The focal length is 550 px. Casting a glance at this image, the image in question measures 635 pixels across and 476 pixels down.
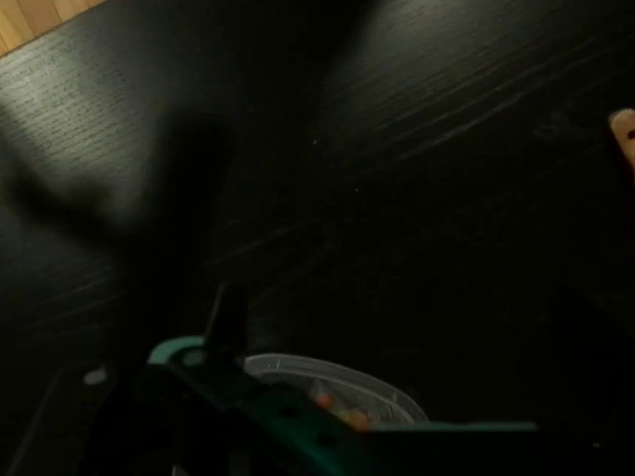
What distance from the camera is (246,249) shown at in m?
0.431

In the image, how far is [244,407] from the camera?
9.1cm

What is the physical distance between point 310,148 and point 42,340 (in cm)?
26.8

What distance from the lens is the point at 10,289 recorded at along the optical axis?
431mm

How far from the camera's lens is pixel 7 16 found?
3.630 ft

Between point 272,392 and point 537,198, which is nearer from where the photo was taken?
point 272,392

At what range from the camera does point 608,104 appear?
42.8 centimetres

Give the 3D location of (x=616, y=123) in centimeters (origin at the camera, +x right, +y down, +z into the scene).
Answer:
(22.2, -8.5, 42.4)

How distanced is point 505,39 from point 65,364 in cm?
43.1

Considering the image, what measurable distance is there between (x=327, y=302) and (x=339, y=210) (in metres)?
0.074

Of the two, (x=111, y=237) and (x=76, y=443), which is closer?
(x=76, y=443)

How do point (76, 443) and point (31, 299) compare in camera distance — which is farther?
point (31, 299)

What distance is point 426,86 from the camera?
0.424m

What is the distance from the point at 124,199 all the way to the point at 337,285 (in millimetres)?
182

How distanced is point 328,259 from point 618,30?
0.275 m

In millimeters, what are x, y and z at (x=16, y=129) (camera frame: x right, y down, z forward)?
(-238, -86, 421)

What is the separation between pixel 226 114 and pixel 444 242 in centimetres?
19.7

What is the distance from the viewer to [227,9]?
0.417 meters

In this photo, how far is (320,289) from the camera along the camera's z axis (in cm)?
43.4

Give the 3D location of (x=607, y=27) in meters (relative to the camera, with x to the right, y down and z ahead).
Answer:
(0.215, -0.156, 0.423)

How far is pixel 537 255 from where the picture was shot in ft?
1.427
